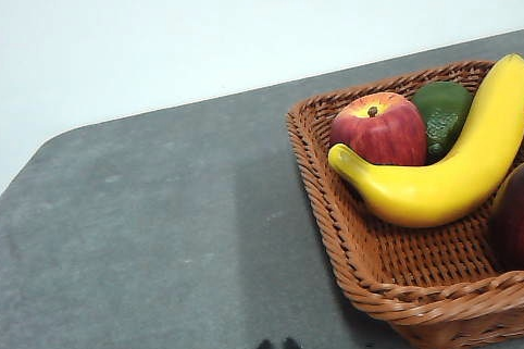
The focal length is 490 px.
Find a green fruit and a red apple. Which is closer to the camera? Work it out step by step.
Green fruit: at (443, 101), depth ≈ 37.8 cm
Red apple: at (381, 125), depth ≈ 33.5 cm
Depths: 33.5 < 37.8
Closer: red apple
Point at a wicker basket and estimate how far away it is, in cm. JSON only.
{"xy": [426, 275], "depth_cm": 29.8}
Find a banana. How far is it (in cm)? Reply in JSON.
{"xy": [431, 196], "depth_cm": 30.6}
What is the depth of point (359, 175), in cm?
30.4
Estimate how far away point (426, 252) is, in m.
0.32
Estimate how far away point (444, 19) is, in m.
0.68
